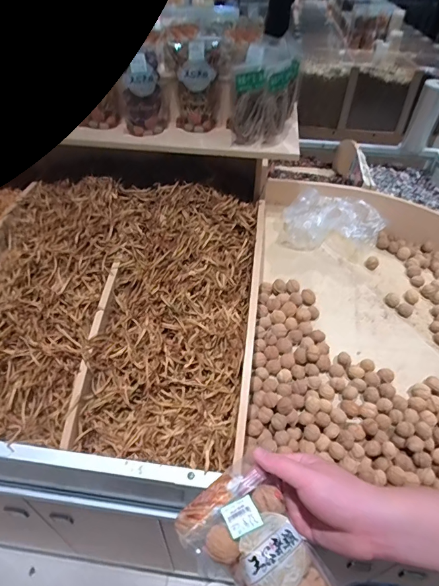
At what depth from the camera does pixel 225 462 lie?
0.666 metres

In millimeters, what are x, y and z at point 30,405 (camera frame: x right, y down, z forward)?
(-347, 207, 683)

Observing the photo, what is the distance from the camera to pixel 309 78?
2102 millimetres

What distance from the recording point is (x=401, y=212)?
1.005m

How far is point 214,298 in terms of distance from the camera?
0.758 m

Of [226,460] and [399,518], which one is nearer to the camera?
[399,518]

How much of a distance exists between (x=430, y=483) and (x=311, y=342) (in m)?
0.327

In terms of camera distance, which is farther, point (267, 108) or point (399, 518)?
point (267, 108)

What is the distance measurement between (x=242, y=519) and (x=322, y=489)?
0.083 m

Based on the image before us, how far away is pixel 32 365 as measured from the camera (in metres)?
0.696

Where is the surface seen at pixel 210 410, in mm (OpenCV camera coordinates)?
(-17, 218, 687)

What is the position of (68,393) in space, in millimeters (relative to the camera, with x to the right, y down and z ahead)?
(-280, 187, 691)

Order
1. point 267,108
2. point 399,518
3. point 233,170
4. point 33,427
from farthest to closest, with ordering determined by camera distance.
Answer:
point 233,170 → point 267,108 → point 33,427 → point 399,518

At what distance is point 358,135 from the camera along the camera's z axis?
2.314m

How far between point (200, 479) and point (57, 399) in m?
0.297

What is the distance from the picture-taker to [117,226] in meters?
0.823

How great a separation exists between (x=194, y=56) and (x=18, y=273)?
55.4cm

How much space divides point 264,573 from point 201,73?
821mm

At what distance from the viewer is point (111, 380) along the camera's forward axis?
69.1 cm

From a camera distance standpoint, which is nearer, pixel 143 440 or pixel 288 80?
pixel 143 440

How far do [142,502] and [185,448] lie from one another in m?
0.207

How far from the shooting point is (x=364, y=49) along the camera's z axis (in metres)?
2.095

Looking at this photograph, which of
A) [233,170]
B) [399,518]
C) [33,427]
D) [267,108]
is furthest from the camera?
[233,170]
